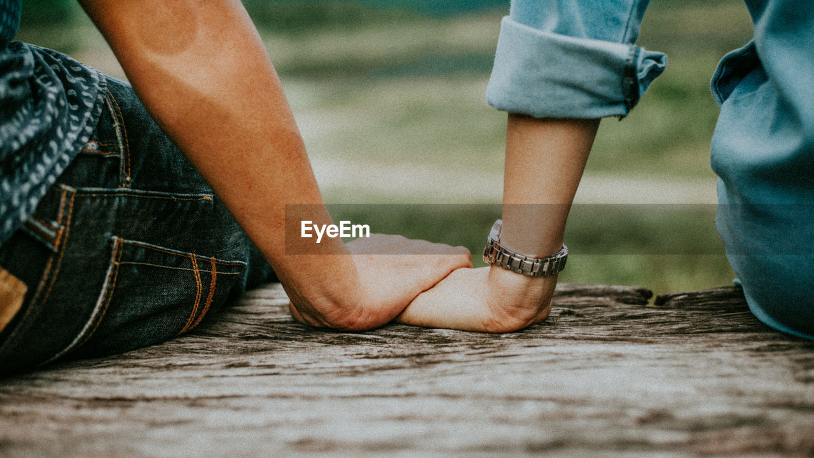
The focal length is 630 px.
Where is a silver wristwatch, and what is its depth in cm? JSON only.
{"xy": [521, 259], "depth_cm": 53.1}
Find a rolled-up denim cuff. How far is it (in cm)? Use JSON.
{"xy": [567, 74], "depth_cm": 44.8}
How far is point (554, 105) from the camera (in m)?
0.459
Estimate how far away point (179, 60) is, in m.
0.432
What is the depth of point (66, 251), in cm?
43.1
